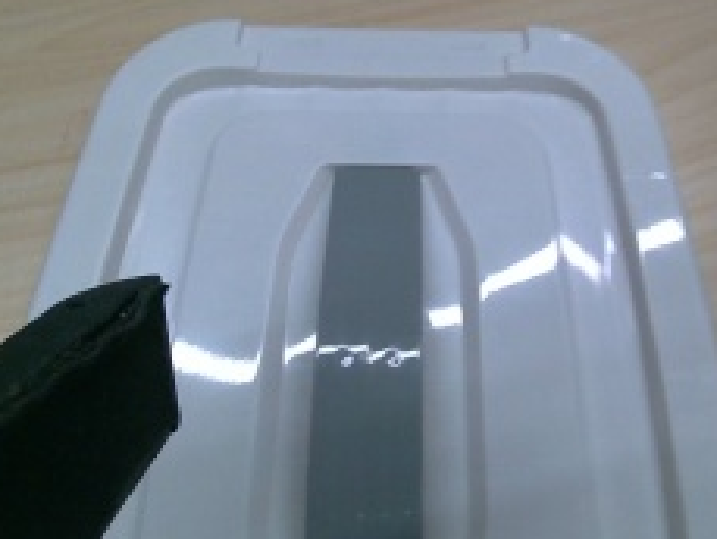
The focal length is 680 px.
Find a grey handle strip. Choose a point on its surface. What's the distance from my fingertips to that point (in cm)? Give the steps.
Where the fingertips would meet: at (502, 278), depth ≈ 11.2 cm
Grey handle strip: at (364, 446), depth ≈ 15.9 cm
Ahead = object depth - fingertip depth = 15.9 - 11.2 = 4.7 cm
Right of the fingertips ≈ -2.8 cm
Down from the fingertips ≈ 4.0 cm
Straight-line distance = √(ahead² + right² + down²) = √(4.7² + (-2.8)² + 4.0²) = 6.8 cm
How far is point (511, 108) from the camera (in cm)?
21.2
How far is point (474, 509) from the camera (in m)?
0.159
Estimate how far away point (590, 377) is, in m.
0.174
